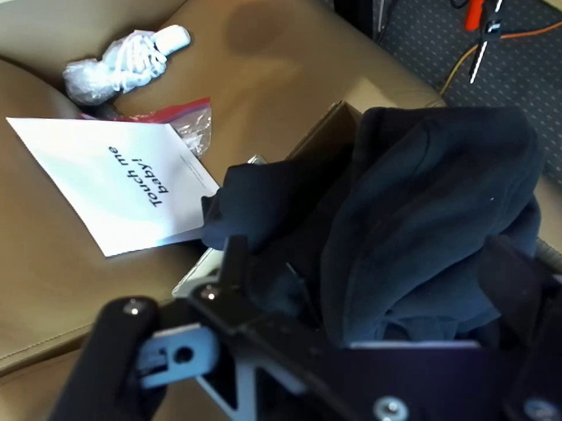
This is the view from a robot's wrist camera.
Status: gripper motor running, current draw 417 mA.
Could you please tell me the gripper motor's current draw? The gripper motor's current draw is 417 mA.
Check whether the distance from the camera to the plastic bag seen at (x=195, y=129) exceeds 500 millimeters. Return a boolean. true
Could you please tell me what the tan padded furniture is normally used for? Sitting on
Of the surface at (x=497, y=118) and the surface at (x=499, y=24), which lies nearer to the camera? the surface at (x=497, y=118)
quick check: the surface at (x=323, y=148) or the surface at (x=195, y=108) closer to cam? the surface at (x=323, y=148)
Distance from camera to the surface at (x=160, y=65): does it exceed 1000 millimeters? Return a boolean. false
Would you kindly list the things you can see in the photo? I can see a dark cloth in a cardboard box, a white printed sheet, clear plastic bags, a white cord, a tan seat, an orange cable, a tool with a red-orange handle and part of a black gripper.
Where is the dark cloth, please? In a cardboard box
